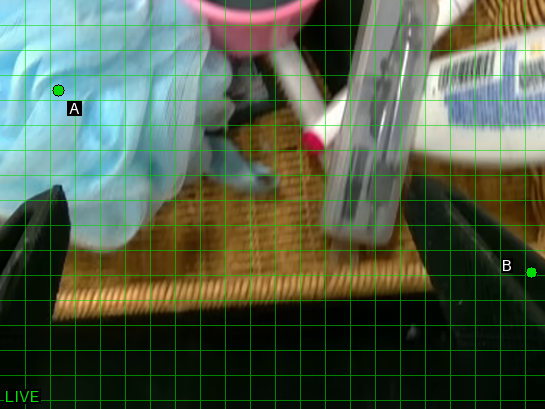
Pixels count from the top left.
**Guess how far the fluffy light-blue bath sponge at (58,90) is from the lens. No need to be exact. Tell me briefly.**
Depth: 6 inches.

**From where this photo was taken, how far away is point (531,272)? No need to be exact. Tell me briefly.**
Roughly 4 inches from the viewpoint.

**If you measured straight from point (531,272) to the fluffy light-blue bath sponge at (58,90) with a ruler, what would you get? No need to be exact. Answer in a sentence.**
It comes to 6 inches.

